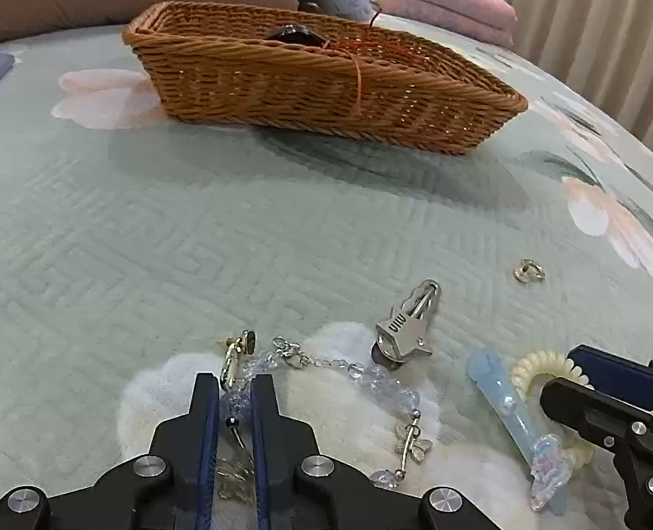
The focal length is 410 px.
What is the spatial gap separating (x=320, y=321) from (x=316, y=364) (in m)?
0.019

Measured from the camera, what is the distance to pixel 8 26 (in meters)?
0.374

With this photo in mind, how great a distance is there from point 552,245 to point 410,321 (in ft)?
0.524

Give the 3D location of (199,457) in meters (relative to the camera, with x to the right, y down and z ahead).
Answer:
(-0.026, 0.042, 0.079)

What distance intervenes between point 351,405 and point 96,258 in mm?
116

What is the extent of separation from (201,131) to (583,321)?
0.847 feet

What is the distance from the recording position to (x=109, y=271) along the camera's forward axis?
0.146m

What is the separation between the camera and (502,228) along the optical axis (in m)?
0.245

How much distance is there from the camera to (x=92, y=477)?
9.0 cm

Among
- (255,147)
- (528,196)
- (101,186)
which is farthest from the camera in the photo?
(528,196)

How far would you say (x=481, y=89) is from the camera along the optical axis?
9.71 inches

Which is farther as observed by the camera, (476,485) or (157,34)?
(157,34)

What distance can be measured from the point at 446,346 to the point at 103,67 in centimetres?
37.6

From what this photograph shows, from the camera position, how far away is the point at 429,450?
0.128 meters

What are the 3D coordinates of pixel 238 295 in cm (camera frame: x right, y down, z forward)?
(-3.4, 1.2, 15.4)

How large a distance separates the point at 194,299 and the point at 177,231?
41 millimetres

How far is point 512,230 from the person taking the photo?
0.812ft

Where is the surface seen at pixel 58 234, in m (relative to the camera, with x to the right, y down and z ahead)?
(-0.116, -0.015, 0.152)

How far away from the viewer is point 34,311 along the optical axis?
0.403ft

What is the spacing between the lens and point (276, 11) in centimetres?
33.7

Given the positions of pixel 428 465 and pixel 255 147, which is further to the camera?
pixel 255 147

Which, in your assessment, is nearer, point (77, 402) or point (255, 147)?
point (77, 402)

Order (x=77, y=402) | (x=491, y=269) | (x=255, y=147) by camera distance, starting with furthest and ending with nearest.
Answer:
(x=255, y=147)
(x=491, y=269)
(x=77, y=402)
